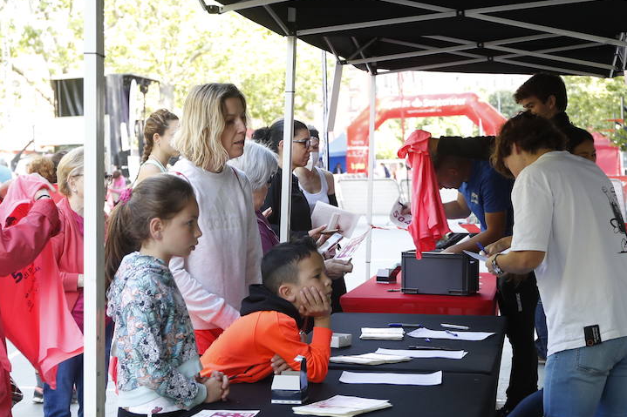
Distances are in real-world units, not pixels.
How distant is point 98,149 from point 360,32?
3.89m

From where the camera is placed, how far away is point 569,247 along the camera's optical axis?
3.66 m

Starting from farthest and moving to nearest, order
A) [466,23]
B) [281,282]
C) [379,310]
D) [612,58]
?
[612,58], [466,23], [379,310], [281,282]

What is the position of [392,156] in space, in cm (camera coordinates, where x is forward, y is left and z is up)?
(4586, -340, 227)

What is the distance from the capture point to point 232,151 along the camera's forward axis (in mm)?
3955

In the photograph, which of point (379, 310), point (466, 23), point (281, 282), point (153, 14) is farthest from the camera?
point (153, 14)

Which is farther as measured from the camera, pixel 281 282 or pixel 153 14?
pixel 153 14

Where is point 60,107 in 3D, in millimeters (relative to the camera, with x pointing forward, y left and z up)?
(23308, 5719, 2293)

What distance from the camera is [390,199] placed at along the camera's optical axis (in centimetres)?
2678

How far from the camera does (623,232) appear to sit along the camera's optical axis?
3782 mm

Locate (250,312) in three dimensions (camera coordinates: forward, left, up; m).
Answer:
(3.40, 0.20, -0.34)

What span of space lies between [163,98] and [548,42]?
22967 millimetres

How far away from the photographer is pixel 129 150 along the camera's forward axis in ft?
70.1

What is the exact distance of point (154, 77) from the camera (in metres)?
29.5

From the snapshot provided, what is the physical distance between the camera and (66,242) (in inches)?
188

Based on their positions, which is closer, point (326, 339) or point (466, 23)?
point (326, 339)

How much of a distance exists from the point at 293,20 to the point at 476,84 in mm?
55431

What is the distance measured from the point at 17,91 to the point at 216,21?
5.89m

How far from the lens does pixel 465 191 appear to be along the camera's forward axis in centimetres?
608

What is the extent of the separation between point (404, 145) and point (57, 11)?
21.2m

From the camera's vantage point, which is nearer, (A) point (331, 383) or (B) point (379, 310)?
(A) point (331, 383)

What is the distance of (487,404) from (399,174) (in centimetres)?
3866

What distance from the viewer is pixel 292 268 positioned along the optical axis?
345cm
